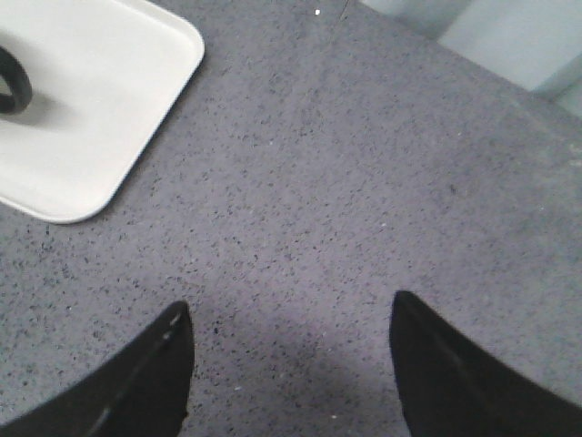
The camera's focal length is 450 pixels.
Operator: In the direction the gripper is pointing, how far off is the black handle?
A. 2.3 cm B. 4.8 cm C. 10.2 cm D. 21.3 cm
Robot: D
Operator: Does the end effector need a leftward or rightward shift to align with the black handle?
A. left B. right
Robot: A
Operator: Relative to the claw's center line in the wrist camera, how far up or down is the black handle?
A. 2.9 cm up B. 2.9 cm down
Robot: A
